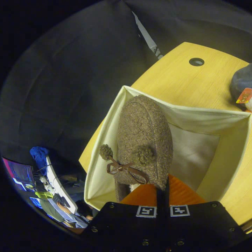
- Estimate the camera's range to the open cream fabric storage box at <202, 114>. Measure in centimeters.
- 11.8 cm
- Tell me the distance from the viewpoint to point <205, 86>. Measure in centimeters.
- 26.2 cm
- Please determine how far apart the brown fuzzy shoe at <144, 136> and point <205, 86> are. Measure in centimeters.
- 29.3 cm
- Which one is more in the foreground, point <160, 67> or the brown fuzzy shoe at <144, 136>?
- the brown fuzzy shoe at <144, 136>
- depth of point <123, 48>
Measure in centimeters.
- 54.4 cm
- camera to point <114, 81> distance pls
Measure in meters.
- 0.721 m
